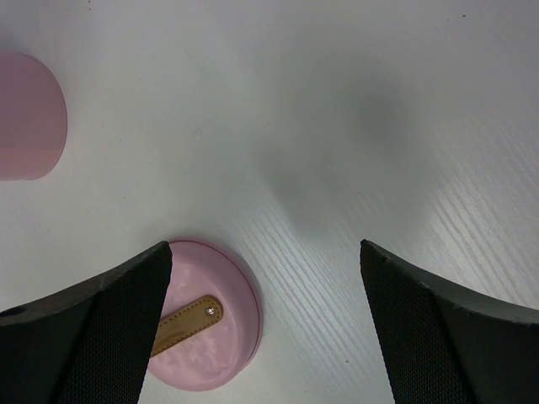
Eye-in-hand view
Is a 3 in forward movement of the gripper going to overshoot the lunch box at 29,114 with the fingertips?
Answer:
Nope
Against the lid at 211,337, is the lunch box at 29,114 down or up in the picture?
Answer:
Up
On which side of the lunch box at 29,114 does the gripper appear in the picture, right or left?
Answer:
Right
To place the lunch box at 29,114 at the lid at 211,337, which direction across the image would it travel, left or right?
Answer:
Right
